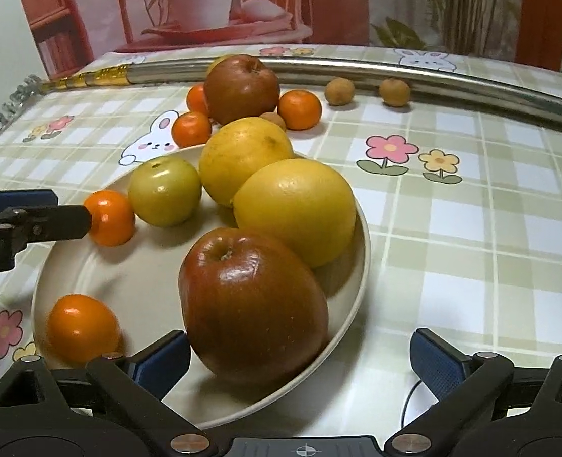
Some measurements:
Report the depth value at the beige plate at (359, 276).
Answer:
approx. 7.2 inches
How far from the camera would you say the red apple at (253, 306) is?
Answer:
approx. 5.5 inches
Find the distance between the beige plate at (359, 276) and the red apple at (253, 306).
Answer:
approx. 2.5 inches
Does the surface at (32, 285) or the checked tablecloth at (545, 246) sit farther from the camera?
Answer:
the surface at (32, 285)
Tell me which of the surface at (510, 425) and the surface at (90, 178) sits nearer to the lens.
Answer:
the surface at (510, 425)
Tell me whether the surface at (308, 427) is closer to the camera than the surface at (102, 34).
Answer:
yes
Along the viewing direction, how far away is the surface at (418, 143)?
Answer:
approx. 11.8 inches
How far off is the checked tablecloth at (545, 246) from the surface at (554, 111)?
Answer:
approx. 7.1 inches
